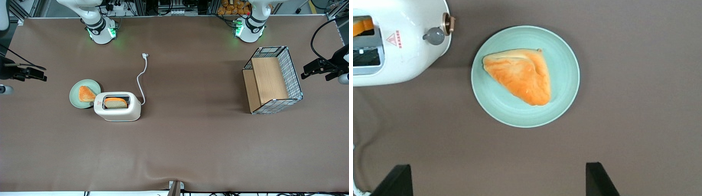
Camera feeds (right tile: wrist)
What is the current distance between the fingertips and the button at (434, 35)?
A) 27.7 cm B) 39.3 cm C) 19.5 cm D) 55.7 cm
A)

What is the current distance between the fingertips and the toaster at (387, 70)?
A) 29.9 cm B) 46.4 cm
A)

